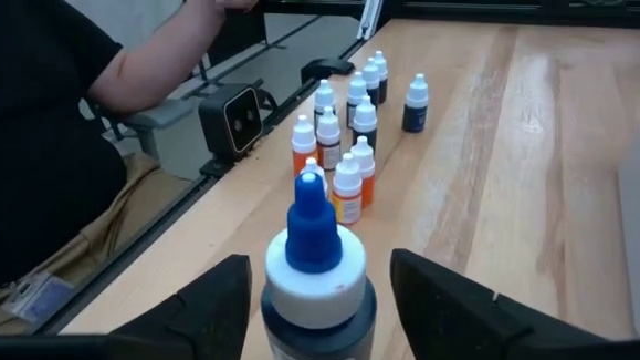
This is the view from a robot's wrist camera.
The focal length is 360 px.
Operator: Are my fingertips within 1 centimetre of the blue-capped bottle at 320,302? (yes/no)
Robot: No
